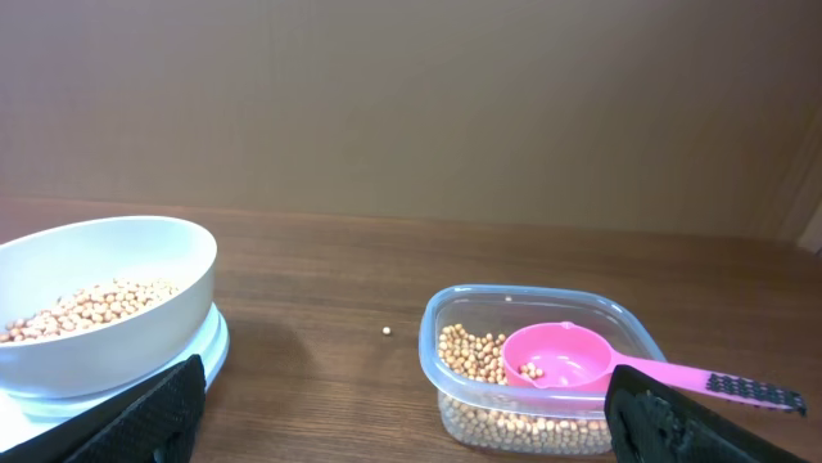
Q: For the gripper to line up with the scale at column 32, row 416, what vertical move in the tool frame is needed?
A. down 14.5 centimetres B. up 14.5 centimetres
A: A
Q: How far ahead of the fingertips is the bowl at column 69, row 257, measured along the gripper's pointing direction?
A. 22.6 centimetres B. 12.5 centimetres
A: A
Q: how far from the pink scoop at column 563, row 347 are the gripper tips right now
A. 25.3 centimetres B. 15.1 centimetres
A: A
Q: Estimate how much forward motion is left before the fingertips draw even with the scale at column 32, row 416.
A. 11.7 centimetres B. 18.9 centimetres
A: A
Q: Is the target, the bowl at column 69, row 257, left or right of where the fingers are?
A. right B. left
A: B
Q: Does the end effector have to travel left to line up with the scale at column 32, row 416?
A. Yes B. No
A: A
